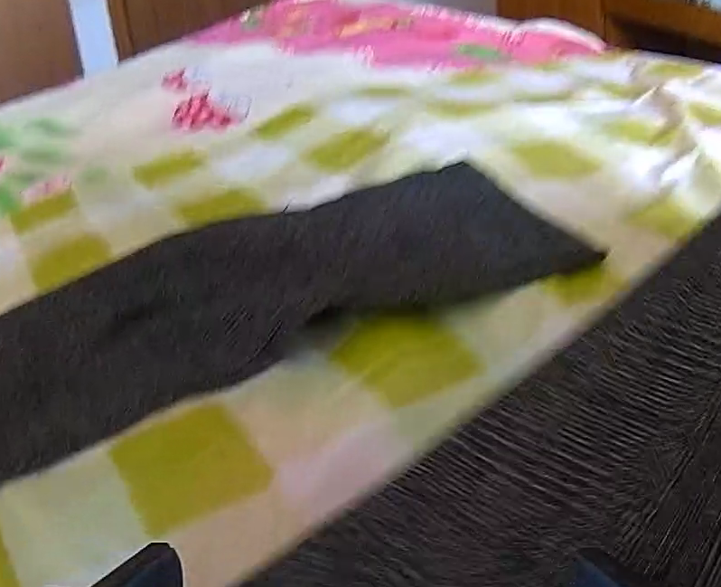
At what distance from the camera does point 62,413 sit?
0.293 meters

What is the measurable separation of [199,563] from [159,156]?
0.458 meters

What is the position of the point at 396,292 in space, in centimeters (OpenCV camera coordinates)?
(1.8, -0.1, 34.8)

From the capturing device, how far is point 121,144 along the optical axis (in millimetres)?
656

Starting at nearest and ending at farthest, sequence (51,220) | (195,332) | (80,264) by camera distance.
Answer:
1. (195,332)
2. (80,264)
3. (51,220)

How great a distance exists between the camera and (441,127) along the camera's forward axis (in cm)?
55.2

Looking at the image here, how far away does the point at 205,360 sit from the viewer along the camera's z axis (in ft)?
1.060

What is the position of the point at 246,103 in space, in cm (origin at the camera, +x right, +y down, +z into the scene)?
(-12.1, -20.5, 69.6)

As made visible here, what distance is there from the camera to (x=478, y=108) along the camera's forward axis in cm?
60.9

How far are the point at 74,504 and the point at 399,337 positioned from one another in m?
0.174

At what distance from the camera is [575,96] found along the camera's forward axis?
65.7cm

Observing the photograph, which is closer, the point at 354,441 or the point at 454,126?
the point at 354,441

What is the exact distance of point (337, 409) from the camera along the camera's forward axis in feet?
0.982

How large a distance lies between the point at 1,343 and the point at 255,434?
16.0 centimetres

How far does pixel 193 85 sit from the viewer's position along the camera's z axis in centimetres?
79.1

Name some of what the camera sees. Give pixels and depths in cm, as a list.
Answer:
- green-and-white checked bed sheet [208, 458]: 27.6 cm

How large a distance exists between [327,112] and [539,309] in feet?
1.149

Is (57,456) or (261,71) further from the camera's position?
(261,71)
